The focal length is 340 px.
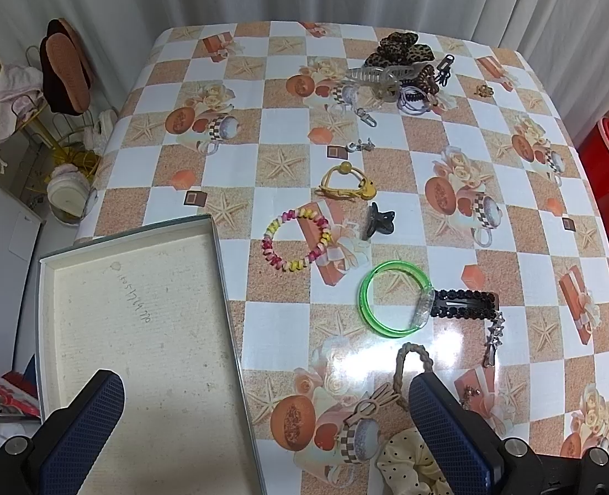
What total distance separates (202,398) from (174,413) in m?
0.031

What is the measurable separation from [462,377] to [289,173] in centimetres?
29.0

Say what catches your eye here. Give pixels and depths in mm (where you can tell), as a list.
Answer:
- empty shallow white tray (57, 307): 302 mm
- green bangle (371, 285)
- black beaded hair clip (465, 305): 328 mm
- cream dotted scrunchie (410, 473): 245 mm
- colourful coil bracelet (295, 239)

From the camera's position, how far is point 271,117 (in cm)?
42.2

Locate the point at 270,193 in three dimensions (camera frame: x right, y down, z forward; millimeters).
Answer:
(-37, -61, 374)

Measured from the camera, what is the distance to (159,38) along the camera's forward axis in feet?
1.694

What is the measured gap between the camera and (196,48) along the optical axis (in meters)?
0.490

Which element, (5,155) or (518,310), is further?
(5,155)

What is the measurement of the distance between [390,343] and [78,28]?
96.1cm

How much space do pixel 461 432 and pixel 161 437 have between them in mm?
284

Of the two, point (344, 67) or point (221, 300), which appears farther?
point (344, 67)

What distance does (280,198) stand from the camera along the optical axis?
0.372 metres

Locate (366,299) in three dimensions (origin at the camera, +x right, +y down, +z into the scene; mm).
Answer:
(61, 50, 325)

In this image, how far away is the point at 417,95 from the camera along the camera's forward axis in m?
0.444

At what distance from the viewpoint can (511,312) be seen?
12.94 inches

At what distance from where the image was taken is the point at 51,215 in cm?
96.7

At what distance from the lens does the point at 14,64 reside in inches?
21.83

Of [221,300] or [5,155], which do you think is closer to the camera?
[221,300]
